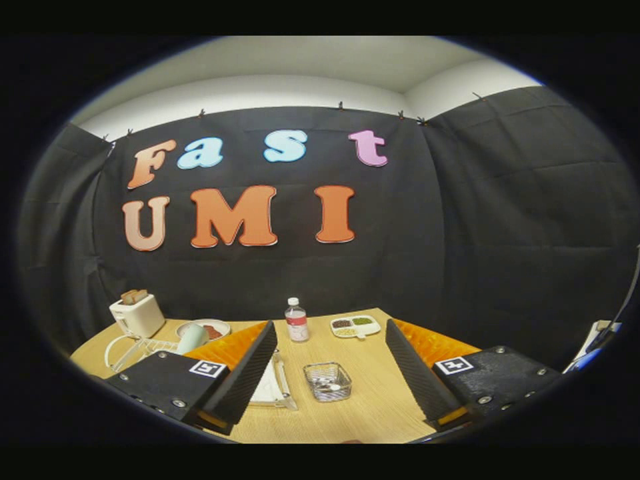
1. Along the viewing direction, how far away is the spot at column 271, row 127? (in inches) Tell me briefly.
The distance between the lens and the spot at column 271, row 127 is 31.9 inches.
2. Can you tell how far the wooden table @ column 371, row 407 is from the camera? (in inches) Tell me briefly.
The wooden table @ column 371, row 407 lies at roughly 11.6 inches from the camera.
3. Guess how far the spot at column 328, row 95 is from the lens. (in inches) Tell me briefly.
The camera is separated from the spot at column 328, row 95 by 41.8 inches.
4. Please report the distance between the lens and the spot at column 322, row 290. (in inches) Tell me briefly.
The spot at column 322, row 290 lies at roughly 33.2 inches from the camera.
